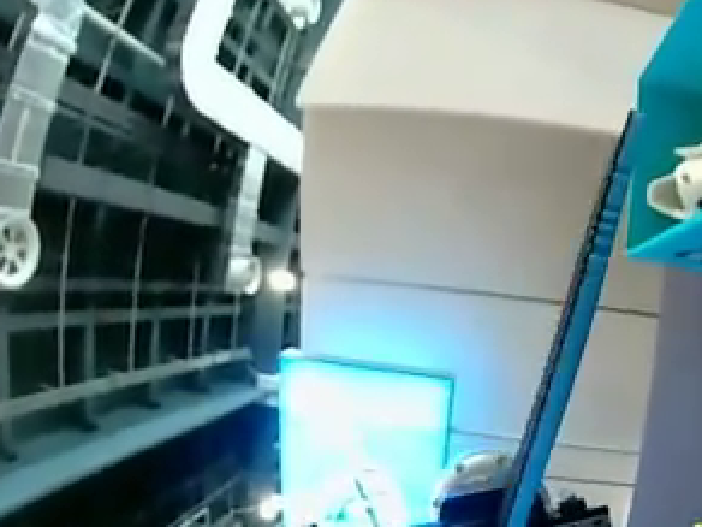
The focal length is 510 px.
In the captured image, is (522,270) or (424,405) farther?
(522,270)

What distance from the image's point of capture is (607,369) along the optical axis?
1.790 metres

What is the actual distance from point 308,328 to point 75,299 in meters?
3.869

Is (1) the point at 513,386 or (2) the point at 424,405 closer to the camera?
(2) the point at 424,405

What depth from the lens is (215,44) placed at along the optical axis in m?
5.525

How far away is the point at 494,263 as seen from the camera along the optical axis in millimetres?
1873

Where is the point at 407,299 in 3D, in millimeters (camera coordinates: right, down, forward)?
(227, 145, 2021)

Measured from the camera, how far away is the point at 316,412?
1783 mm

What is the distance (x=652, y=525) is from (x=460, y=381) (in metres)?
1.323

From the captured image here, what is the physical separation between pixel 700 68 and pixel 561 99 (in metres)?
1.099

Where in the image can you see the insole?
(556, 383)

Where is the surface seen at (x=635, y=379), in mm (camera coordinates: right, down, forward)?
(1130, 450, 1754)

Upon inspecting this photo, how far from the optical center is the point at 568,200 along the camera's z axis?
1690 millimetres

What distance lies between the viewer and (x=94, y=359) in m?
5.186

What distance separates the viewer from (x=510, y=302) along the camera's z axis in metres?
1.904

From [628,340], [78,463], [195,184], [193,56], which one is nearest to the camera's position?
[628,340]

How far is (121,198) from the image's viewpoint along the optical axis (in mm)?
5273

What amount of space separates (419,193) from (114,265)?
15.113 feet
